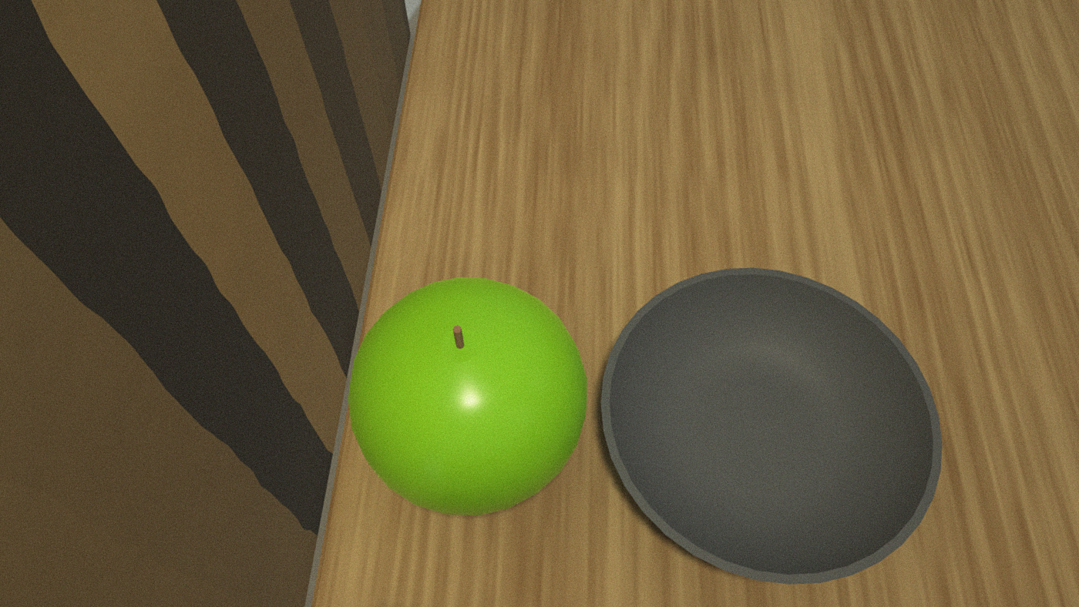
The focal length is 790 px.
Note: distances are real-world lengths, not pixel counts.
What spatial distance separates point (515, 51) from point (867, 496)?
0.881ft

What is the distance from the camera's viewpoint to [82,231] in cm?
46.5

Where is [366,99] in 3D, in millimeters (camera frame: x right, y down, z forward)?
(-245, -288, 1115)

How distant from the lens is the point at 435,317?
0.245 meters

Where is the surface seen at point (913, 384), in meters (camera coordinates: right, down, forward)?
(0.135, 0.029, 0.284)

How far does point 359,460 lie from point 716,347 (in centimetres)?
14.5

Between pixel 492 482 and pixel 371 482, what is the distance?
7.3cm

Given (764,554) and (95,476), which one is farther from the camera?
(95,476)

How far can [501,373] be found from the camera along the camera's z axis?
0.775 ft

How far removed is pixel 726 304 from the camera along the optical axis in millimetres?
312

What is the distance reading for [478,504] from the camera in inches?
9.70

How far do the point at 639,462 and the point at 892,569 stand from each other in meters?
0.096

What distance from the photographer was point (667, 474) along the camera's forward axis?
288 millimetres

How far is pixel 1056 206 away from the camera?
14.10 inches

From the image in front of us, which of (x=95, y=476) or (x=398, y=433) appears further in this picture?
(x=95, y=476)

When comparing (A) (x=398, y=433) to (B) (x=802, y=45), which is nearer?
(A) (x=398, y=433)

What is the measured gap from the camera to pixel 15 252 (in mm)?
408

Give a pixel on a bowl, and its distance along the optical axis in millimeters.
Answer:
(771, 426), 301 millimeters
